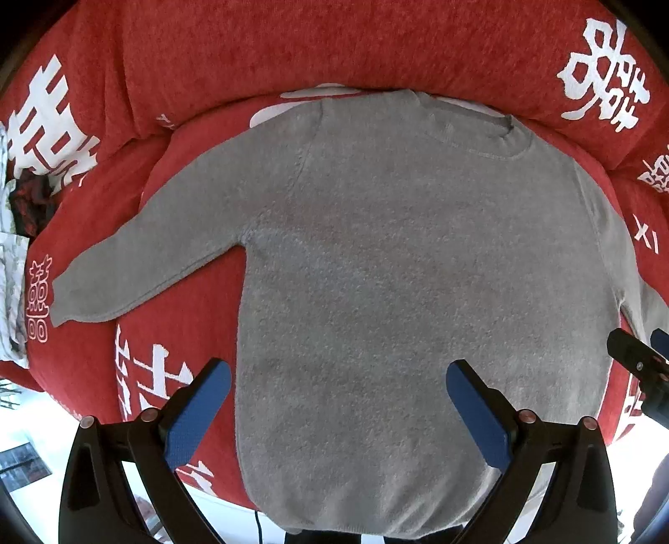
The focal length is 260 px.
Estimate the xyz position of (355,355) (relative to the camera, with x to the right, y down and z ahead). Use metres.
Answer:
(0.014, 0.051, 0.182)

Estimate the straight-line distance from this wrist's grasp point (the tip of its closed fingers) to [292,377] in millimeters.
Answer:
72

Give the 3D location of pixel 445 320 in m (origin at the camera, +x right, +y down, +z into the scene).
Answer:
(0.082, 0.027, 0.180)

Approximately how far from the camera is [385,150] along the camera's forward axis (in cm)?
20.8

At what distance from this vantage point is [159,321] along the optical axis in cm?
21.4

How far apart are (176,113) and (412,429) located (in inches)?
17.82

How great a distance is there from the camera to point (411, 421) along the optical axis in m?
0.173

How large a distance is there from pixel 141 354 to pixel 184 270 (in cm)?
11.0

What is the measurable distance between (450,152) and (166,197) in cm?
30.7

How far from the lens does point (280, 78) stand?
211 mm

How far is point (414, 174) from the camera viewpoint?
204 mm

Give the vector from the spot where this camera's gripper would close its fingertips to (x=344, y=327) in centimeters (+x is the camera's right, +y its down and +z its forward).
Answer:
(0.6, -0.4, 5.5)

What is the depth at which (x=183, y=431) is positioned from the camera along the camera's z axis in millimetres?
66

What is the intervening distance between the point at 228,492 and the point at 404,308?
0.275 metres

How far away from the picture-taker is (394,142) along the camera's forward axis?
0.209 meters

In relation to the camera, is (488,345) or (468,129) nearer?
(488,345)

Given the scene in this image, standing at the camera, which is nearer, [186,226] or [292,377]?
[292,377]

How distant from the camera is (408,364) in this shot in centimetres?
17.7

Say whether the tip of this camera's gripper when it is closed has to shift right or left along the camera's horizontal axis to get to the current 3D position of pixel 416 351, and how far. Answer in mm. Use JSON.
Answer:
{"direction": "right", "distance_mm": 59}

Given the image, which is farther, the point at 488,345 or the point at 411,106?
the point at 411,106

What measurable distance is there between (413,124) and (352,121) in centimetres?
6.1

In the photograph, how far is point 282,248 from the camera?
198mm

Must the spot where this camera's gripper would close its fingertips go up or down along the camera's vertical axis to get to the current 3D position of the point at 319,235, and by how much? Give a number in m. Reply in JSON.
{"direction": "up", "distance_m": 0.073}

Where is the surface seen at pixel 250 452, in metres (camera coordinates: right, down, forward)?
(-0.074, 0.143, 0.179)

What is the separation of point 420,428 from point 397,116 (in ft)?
0.935
